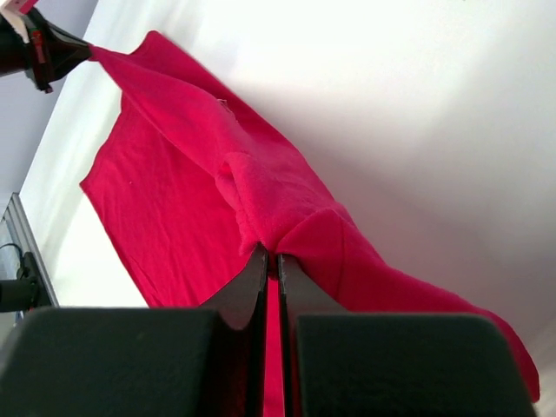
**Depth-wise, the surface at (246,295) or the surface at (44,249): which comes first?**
The surface at (246,295) sits closer.

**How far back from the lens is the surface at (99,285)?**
I'd say 53.9 centimetres.

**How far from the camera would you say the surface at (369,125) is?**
The surface at (369,125) sits about 31.1 centimetres away.

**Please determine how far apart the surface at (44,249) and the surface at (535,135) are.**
My estimate is 80.2 centimetres.

